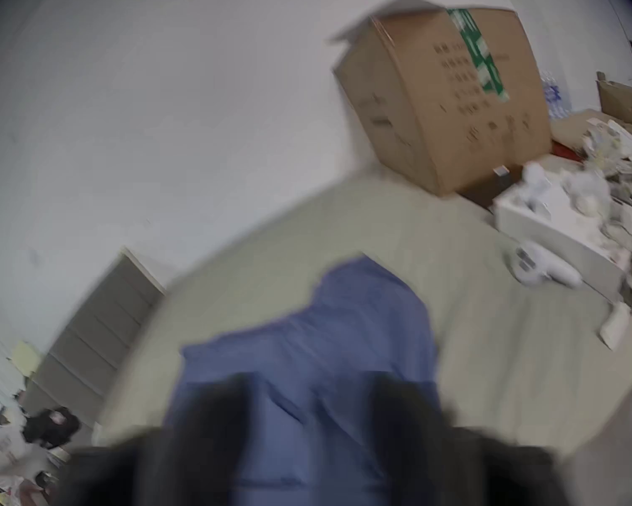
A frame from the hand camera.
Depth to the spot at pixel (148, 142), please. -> 94.2 centimeters.
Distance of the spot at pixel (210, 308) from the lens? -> 77.9 centimeters.
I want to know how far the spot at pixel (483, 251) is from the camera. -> 39.2 centimeters.
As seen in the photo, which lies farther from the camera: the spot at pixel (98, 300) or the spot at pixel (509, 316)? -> The spot at pixel (98, 300).
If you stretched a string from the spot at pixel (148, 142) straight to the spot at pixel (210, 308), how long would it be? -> 92.3 centimeters.
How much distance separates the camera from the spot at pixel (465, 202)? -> 53.6 centimeters.
